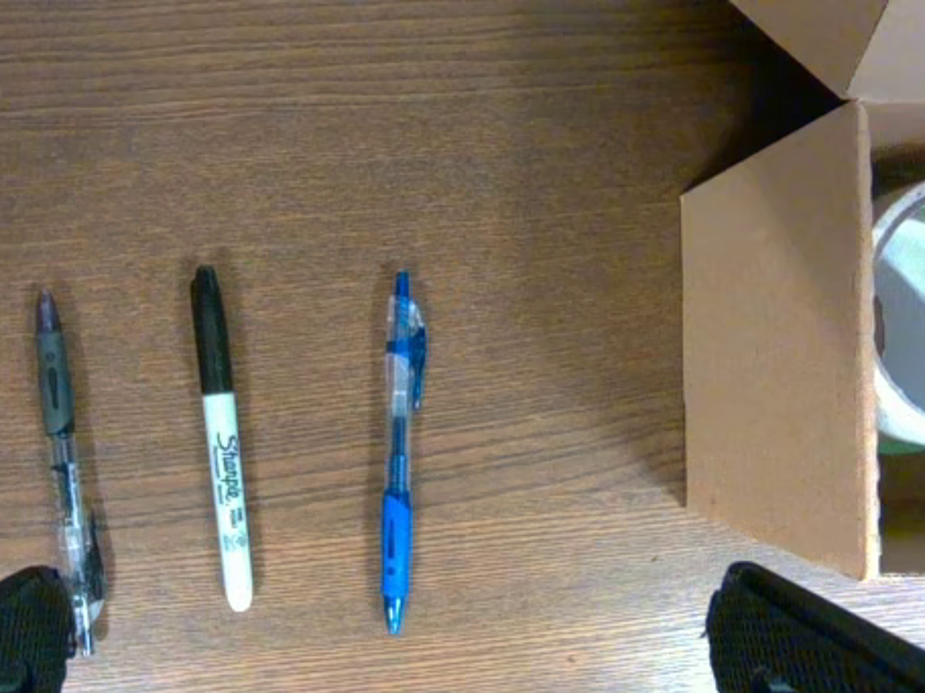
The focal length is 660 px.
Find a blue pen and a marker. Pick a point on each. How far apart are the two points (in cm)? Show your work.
Blue pen: at (407, 334), depth ≈ 26.5 cm
Marker: at (208, 307), depth ≈ 25.9 cm
Difference in the image plane ≈ 7.9 cm
Depth difference = 26.5 − 25.9 = 0.6 cm
Straight-line distance = √(difference in the image plane² + depth difference²) = √(7.9² + 0.6²) = 7.9 cm
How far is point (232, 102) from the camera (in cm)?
27.1
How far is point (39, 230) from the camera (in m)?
0.266
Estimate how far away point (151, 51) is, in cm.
27.0
